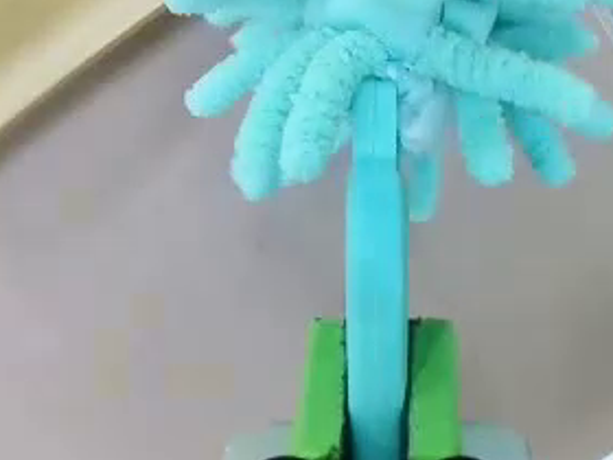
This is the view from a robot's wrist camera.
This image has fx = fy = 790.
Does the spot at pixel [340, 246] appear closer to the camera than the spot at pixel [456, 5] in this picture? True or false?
false
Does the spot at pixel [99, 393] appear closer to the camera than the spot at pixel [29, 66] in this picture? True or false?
false
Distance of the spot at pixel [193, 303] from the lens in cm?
57.7 cm
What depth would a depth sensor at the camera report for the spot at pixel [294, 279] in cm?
57.3 cm
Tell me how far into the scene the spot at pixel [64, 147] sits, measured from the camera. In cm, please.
56.3 cm
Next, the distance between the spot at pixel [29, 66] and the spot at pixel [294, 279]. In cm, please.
25.5 cm
